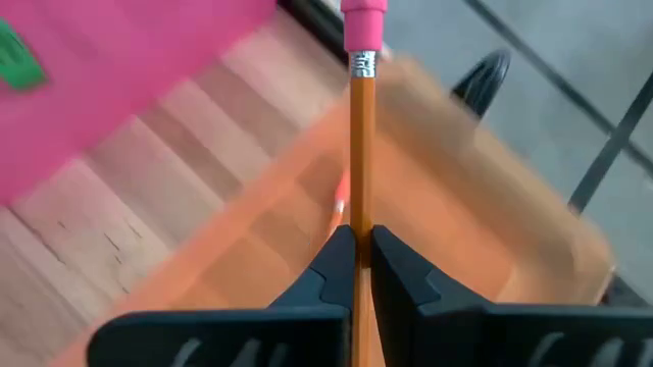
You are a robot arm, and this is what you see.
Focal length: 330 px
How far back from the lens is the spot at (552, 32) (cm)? 161.5 centimetres
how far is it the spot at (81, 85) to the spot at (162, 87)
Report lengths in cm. 5.1 centimetres
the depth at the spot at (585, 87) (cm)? 156.5 centimetres
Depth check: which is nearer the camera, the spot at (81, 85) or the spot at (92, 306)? the spot at (92, 306)
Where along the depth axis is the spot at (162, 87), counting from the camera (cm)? 23.3 centimetres
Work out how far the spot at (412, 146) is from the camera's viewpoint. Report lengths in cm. 25.7 centimetres
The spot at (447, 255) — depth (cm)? 24.6 centimetres
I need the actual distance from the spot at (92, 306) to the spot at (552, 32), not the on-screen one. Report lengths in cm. 204.9 centimetres
